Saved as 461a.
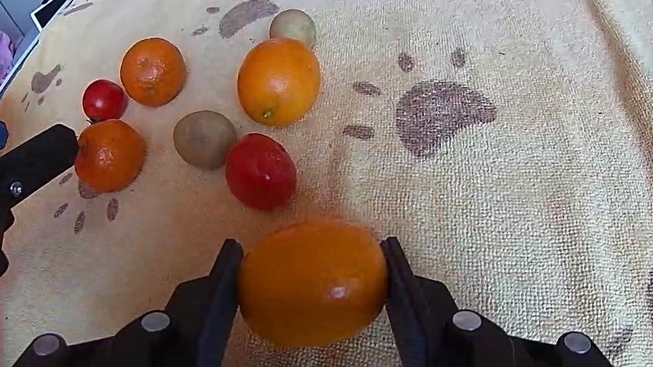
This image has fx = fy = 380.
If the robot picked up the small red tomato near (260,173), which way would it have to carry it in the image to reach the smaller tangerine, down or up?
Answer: up
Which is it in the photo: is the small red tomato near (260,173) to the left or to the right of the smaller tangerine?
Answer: right
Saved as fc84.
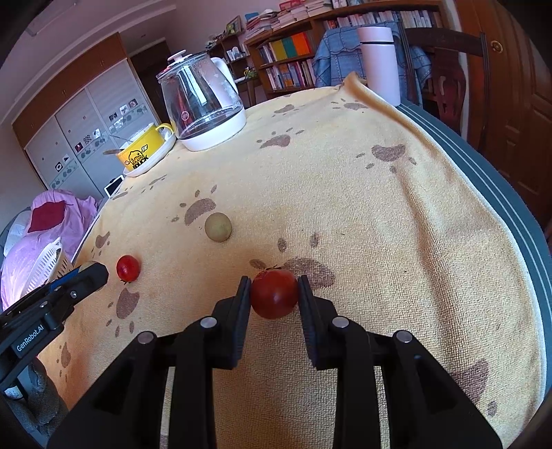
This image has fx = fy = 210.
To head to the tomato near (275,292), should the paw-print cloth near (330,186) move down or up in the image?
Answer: down
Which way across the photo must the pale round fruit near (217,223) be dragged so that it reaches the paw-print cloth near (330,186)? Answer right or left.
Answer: right
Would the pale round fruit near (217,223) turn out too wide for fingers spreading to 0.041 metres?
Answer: no
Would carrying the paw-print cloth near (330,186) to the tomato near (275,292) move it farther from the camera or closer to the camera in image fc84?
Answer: closer
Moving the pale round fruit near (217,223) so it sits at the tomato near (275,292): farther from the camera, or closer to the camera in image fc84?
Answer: closer
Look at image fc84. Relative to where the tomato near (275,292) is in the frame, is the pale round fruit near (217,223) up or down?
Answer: up
